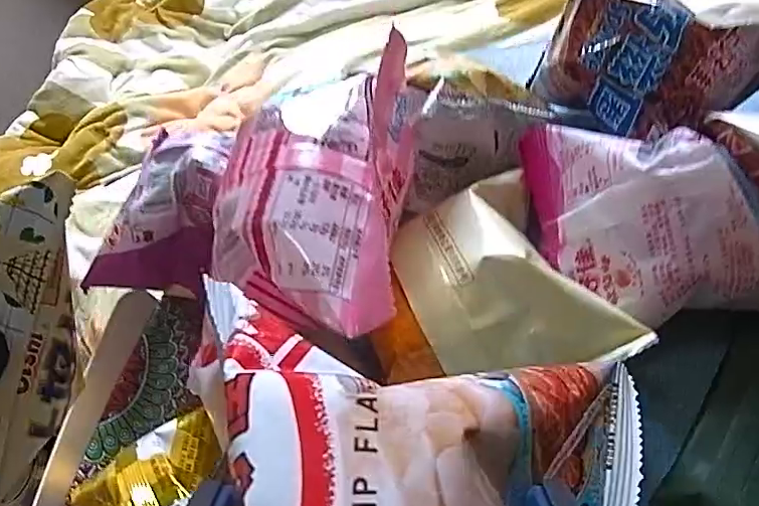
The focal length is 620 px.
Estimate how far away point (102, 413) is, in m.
0.297
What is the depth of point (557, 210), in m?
0.221
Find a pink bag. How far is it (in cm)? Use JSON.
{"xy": [316, 178], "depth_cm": 18.9}
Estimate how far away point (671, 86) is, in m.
0.209
